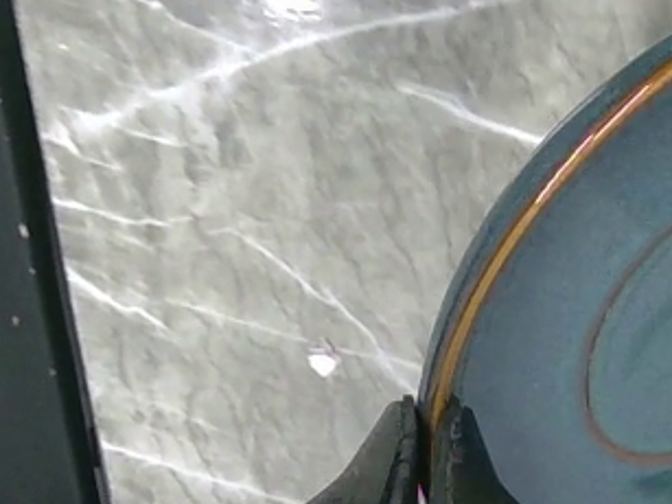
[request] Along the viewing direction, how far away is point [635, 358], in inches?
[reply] 6.2 inches
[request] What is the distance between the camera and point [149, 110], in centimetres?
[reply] 25.4 centimetres
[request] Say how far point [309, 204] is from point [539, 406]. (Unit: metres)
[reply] 0.111 metres
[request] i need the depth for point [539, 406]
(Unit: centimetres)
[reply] 15.6 centimetres
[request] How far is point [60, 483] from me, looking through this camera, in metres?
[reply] 0.276 metres
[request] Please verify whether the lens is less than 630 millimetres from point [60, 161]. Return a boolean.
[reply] true
